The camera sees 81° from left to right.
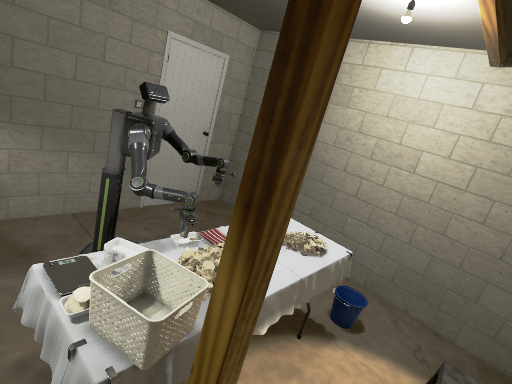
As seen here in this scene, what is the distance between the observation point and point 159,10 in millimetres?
2994

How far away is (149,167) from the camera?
3589 millimetres

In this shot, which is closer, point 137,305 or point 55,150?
point 137,305

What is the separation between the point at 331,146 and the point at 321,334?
2.008 meters

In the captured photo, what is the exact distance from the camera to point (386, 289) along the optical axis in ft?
10.276

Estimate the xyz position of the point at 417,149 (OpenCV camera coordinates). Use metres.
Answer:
(1.561, -0.411, 2.876)

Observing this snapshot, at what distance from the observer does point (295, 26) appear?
0.613 meters

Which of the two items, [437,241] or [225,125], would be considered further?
[225,125]

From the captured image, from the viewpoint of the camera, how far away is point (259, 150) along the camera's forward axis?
692mm

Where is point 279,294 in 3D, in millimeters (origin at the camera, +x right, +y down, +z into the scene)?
(120, 524, 1523)

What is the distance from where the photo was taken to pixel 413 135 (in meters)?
2.891

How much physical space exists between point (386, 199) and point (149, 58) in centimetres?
287.1

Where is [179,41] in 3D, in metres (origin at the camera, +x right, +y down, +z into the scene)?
(-0.840, -1.653, 3.269)

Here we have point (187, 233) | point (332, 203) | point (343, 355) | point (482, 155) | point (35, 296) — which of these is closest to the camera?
point (35, 296)

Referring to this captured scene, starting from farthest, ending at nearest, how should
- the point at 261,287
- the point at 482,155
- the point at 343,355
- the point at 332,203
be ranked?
the point at 332,203 → the point at 482,155 → the point at 343,355 → the point at 261,287

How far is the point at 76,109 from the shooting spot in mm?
2800

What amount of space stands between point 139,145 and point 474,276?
2943 millimetres

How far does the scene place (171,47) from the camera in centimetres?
323.0

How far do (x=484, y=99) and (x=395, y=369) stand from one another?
2323 mm

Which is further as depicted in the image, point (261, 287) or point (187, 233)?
point (187, 233)

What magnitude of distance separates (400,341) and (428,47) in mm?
2676

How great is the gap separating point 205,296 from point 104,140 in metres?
2.457

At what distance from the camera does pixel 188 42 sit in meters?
3.334
